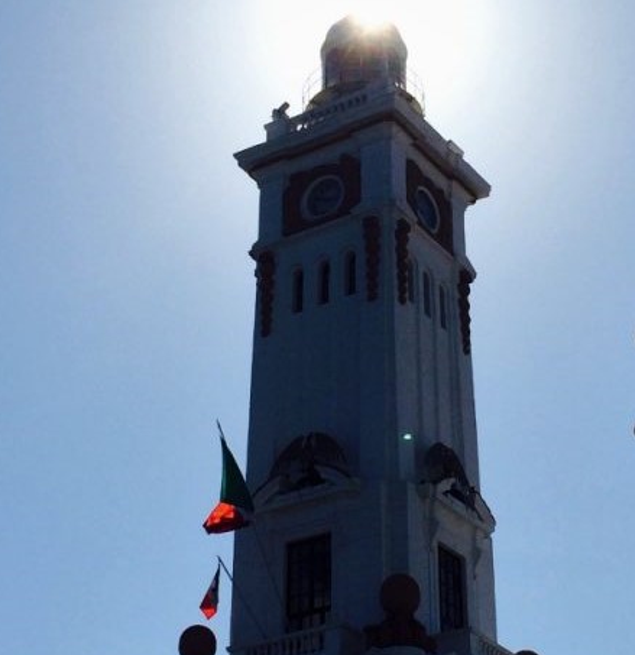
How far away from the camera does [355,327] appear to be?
132 feet

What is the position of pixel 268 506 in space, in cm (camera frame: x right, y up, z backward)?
(-128, -464, -3826)

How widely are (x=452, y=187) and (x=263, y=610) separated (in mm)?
15125

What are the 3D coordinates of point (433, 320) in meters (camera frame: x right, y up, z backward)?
(3.27, 0.20, -41.84)

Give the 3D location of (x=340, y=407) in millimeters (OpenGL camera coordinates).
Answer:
(614, -2111, -39286)

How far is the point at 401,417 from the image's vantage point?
1505 inches

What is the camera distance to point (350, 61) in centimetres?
4667

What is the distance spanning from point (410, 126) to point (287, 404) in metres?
9.05

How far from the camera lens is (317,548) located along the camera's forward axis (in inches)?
1478

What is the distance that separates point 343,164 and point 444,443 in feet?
29.5

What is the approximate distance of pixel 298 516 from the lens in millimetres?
37945

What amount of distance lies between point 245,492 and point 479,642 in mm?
6770

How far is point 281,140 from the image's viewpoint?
4439 centimetres

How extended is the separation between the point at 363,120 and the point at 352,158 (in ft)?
3.68

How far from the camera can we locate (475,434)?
136ft

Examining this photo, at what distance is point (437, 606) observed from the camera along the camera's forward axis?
36727 millimetres

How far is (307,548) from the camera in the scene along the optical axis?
124 ft

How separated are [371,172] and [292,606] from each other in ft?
41.7

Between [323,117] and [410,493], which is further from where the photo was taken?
[323,117]
